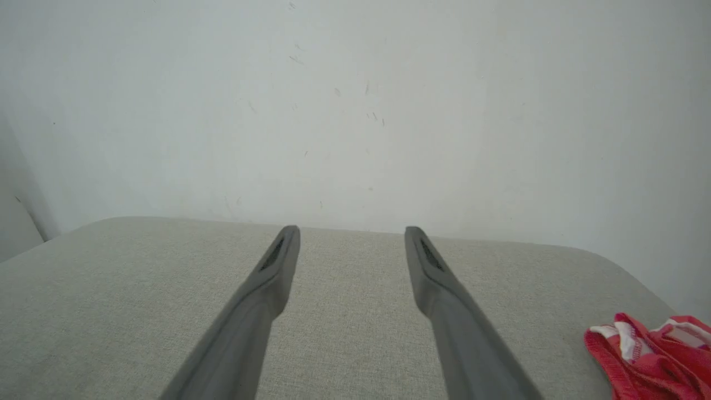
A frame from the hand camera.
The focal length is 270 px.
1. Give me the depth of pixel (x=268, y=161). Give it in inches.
25.9 inches
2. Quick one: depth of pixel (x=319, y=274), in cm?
37.6 centimeters
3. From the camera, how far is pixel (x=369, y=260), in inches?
16.2 inches
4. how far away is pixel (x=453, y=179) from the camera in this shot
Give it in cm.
59.0 centimeters
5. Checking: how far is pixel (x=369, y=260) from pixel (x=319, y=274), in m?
0.081 meters
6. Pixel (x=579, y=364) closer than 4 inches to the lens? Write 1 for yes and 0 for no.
0
